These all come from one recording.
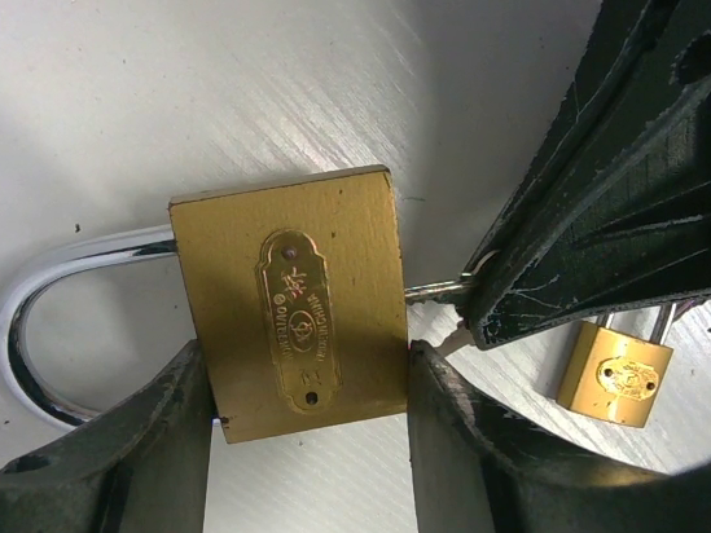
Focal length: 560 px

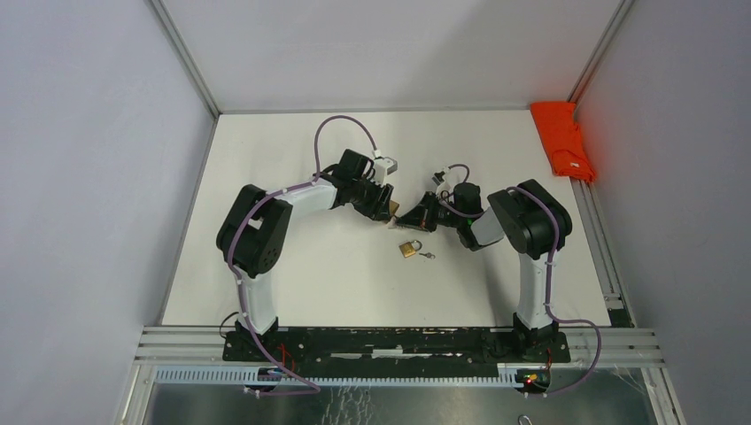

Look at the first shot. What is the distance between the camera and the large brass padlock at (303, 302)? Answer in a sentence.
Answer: The scene depth at the large brass padlock at (303, 302) is 129 millimetres.
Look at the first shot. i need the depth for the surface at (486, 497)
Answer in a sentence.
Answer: The surface at (486, 497) appears at a camera distance of 70 millimetres.
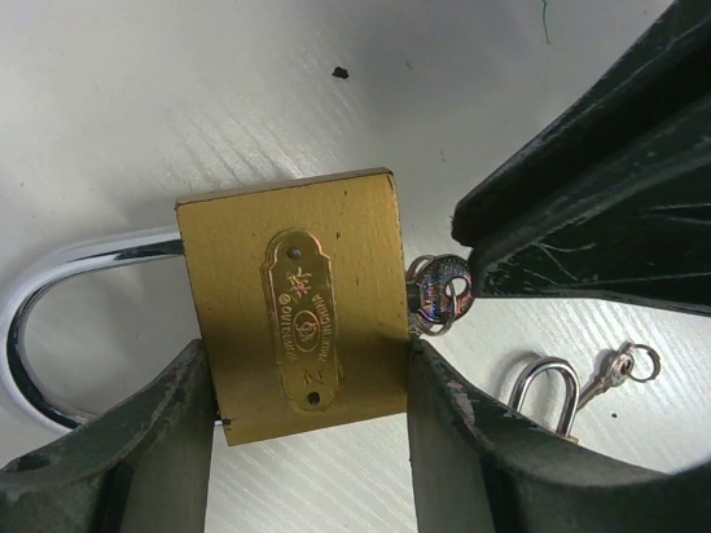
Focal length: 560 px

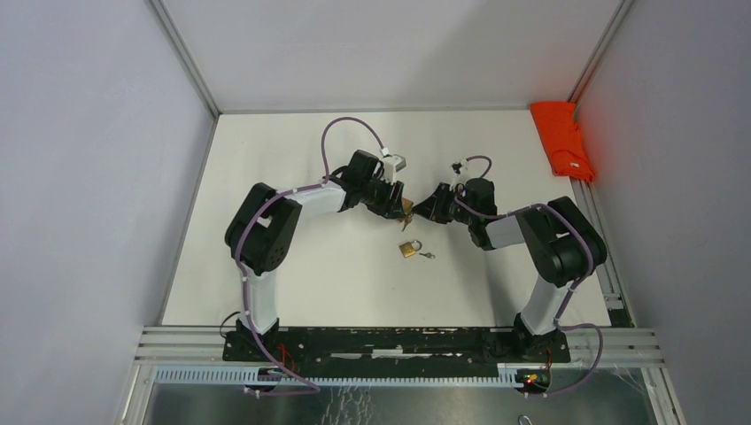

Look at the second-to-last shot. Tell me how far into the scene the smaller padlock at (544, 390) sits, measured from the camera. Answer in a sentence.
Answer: Looking through the camera, the smaller padlock at (544, 390) is about 212 millimetres away.
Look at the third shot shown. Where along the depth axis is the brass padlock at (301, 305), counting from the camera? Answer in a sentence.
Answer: Measured from the camera, the brass padlock at (301, 305) is 130 millimetres away.
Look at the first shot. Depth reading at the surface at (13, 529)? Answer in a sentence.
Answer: Judging by eye, the surface at (13, 529) is 45 millimetres from the camera.
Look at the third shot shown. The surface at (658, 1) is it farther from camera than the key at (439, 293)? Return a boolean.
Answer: True
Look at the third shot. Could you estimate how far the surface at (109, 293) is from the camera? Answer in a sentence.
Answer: Relative to the camera, the surface at (109, 293) sits at a depth of 141 millimetres.
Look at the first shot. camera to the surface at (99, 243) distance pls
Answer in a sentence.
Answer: The estimated depth of the surface at (99, 243) from the camera is 135 millimetres.
